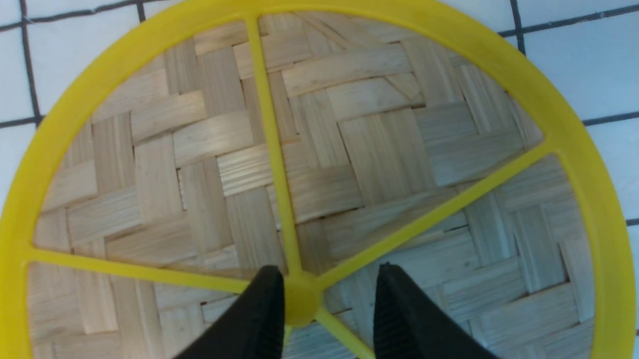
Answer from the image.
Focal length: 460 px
Q1. Checking: how far is pixel [476, 170] from my camera right now? Use centimetres. A rough figure will do. Leave out the unit.
A1. 15

Q2. What's the camera depth reading for pixel [493, 237]? Use centimetres. A rough figure will do. Leave out the unit.
A2. 15

Q3. Which is nearer to us in this shot, pixel [204, 226] or pixel [0, 24]?
A3. pixel [204, 226]

Q4. How far is pixel [630, 149] from where the picture was taken? Use centimetres. A rough figure will do. Leave out the unit.
A4. 17

Q5. How far is pixel [107, 255] from pixel [493, 237]? Use centimetres. A rough figure will do. Leave out the unit.
A5. 13

